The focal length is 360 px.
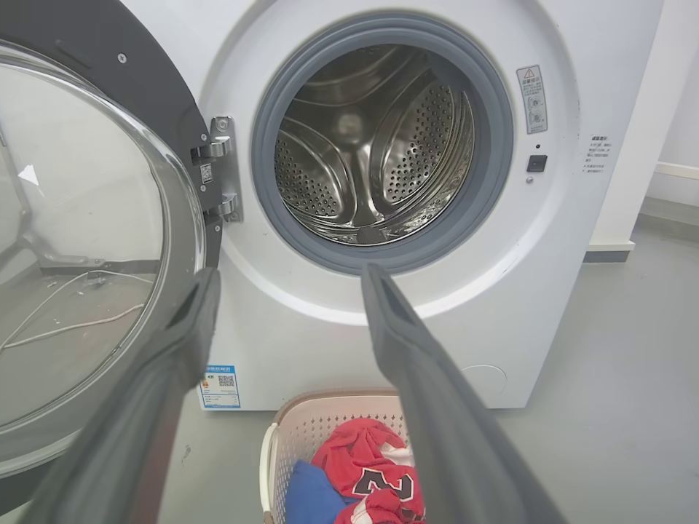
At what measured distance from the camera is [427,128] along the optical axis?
767 millimetres

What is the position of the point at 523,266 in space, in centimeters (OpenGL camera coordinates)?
(25.2, -0.6, -55.1)

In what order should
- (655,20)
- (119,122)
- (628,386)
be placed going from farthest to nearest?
(628,386), (655,20), (119,122)

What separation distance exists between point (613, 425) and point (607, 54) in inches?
25.65

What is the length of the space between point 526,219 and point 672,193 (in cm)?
160.6

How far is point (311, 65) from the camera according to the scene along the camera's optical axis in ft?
1.35

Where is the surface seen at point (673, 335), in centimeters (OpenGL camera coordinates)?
(80.5, -18.4, -95.5)

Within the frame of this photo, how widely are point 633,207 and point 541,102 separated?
0.99 m

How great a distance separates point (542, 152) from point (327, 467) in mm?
533

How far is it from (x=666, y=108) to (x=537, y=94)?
92.8cm

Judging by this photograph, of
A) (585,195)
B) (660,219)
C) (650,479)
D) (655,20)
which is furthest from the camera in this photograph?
(660,219)

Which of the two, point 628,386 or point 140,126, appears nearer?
point 140,126

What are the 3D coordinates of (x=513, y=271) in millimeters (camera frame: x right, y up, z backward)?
(238, -13, -553)

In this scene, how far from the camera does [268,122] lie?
442 mm

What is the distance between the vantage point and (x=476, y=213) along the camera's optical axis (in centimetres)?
52.7

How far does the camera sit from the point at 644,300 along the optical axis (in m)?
1.09

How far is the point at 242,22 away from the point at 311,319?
0.41 metres

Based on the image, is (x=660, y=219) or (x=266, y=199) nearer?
(x=266, y=199)

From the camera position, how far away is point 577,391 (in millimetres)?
787

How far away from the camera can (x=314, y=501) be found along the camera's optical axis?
495mm

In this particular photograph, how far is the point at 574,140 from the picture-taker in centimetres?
47.2

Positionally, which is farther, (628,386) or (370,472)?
(628,386)

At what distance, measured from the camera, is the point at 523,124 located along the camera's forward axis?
1.551 ft
